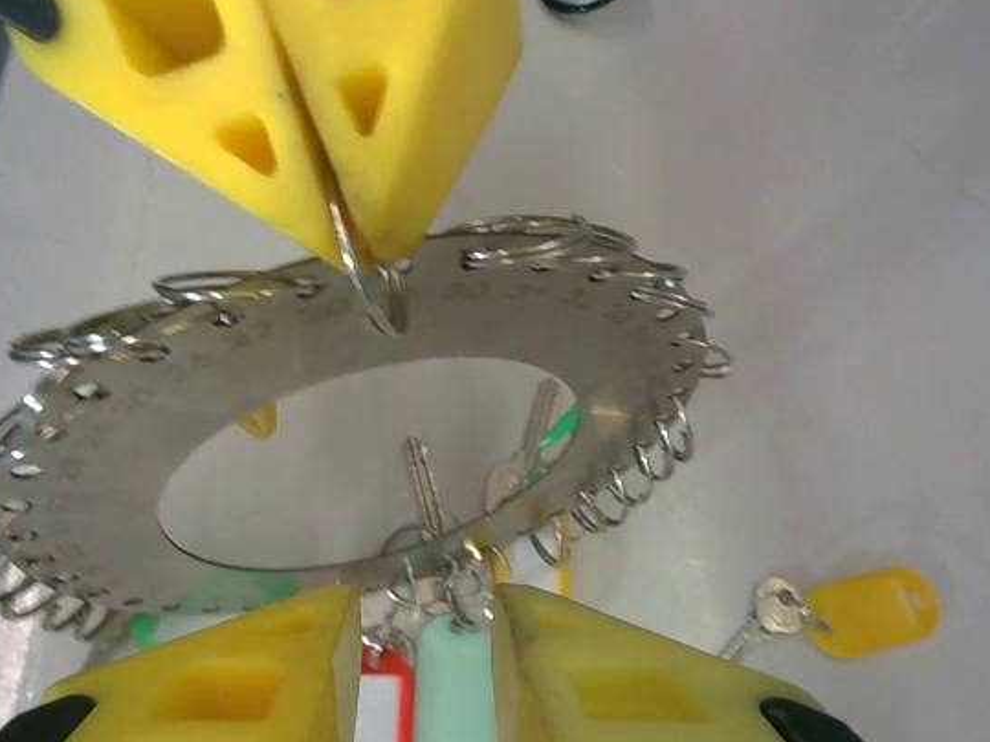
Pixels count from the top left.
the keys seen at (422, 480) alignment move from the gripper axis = left 1 mm and down 57 mm
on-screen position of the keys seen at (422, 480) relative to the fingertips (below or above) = above
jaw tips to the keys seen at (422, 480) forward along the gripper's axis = 110 mm
